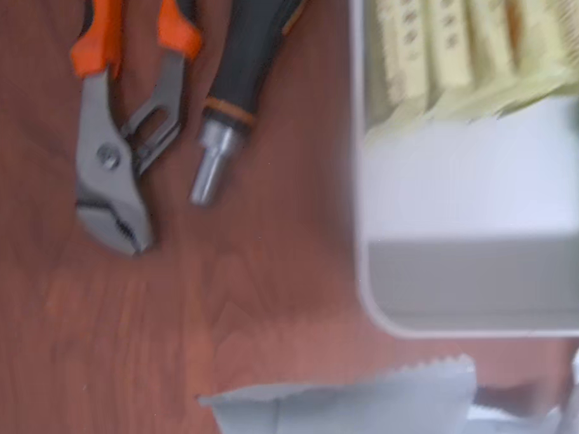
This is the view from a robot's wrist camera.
| line length the surface at <106, 413> to the surface at <90, 166> (inches) | 4.8 |
| distance from camera to the surface at <518, 173> (inches) | 8.2 |
| the surface at <327, 292> farther than the surface at <401, 51> by (inches) | 1.8 |
| the surface at <250, 375> / the surface at <327, 292> distance (inches) | 2.3 |
| line length the surface at <518, 173> to the surface at <401, 51> (inches) | 3.5 |
